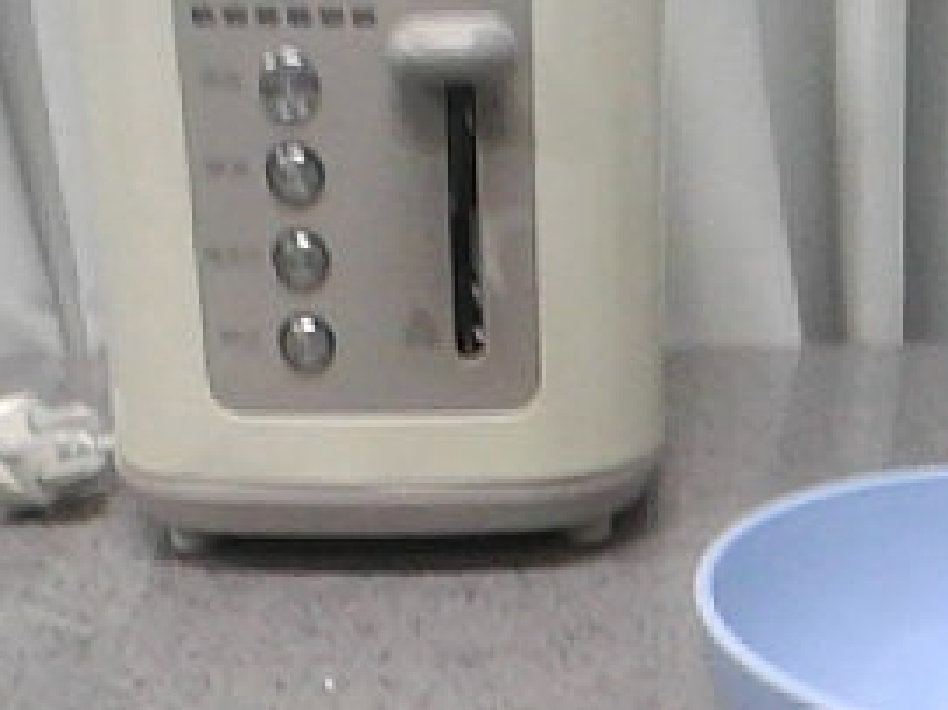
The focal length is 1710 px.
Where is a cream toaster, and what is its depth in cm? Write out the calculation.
Location: (365, 40)
Edge pixels: (92, 176), (659, 176)
Size in the image = 659 - 92 = 567 px
Real size ≈ 14.1 cm
Distance from the camera = focal length * real size / size in the image = 1710 * 14.1 / 567 = 42.5 cm
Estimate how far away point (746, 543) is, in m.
0.322
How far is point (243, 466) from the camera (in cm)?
43.8
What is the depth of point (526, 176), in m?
0.419
